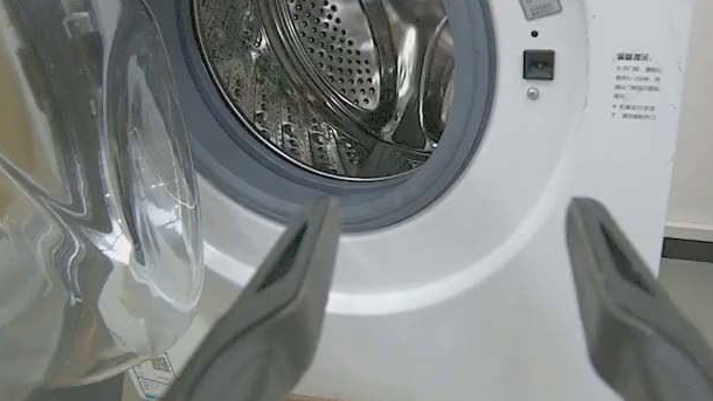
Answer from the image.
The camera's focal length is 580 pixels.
Prompt: Okay, how far behind pixel [484, 37] does pixel [234, 264] sit in cm? A rough figure will do. Answer in JSON.
Response: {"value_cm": 21}

Prompt: Quick one: depth of pixel [395, 222] in cm? A rough figure will do. Answer in JSON.
Response: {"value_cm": 51}

Prompt: Let me know the depth of pixel [461, 160]. Use cm. A rough figure will do. Answer in JSON.
Response: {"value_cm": 46}

